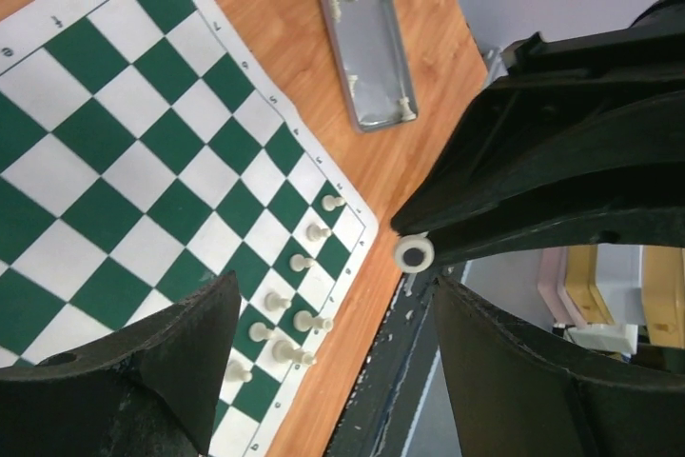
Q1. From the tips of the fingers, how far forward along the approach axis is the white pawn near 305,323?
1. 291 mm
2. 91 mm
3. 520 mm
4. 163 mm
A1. 2. 91 mm

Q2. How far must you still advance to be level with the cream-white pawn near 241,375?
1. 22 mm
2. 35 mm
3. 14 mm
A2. 2. 35 mm

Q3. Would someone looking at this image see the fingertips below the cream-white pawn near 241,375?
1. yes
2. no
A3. 2. no

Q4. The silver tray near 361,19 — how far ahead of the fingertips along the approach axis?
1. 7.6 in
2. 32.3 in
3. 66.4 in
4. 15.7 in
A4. 4. 15.7 in

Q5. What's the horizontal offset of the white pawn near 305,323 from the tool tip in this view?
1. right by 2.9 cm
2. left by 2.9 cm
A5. 2. left by 2.9 cm

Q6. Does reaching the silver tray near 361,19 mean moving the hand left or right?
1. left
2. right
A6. 2. right

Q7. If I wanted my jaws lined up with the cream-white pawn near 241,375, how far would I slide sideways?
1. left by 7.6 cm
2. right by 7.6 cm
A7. 1. left by 7.6 cm

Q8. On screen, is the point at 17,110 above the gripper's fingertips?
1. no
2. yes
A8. 2. yes

